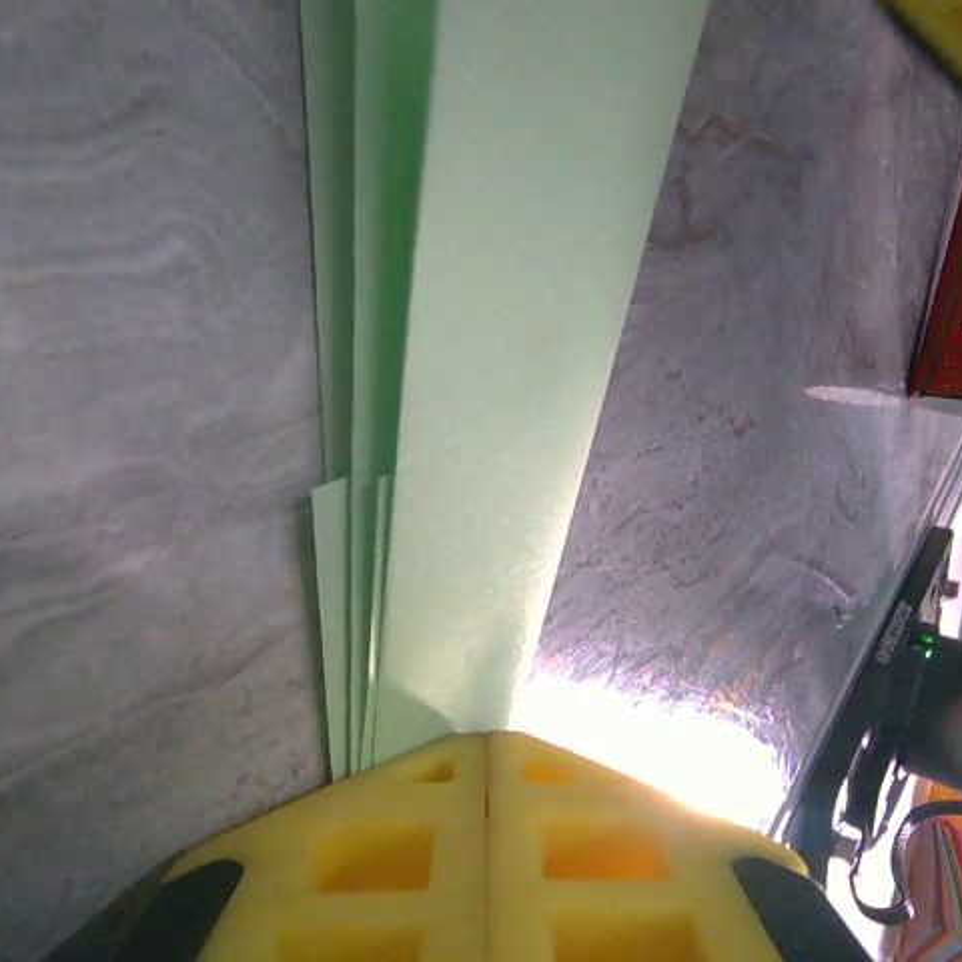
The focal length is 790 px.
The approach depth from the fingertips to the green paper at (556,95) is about 0.024m.
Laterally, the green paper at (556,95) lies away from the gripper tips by 0.007m to the right.
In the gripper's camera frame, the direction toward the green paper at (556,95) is up.
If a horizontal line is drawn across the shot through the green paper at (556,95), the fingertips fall below it.
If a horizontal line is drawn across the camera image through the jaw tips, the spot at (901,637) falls above it.
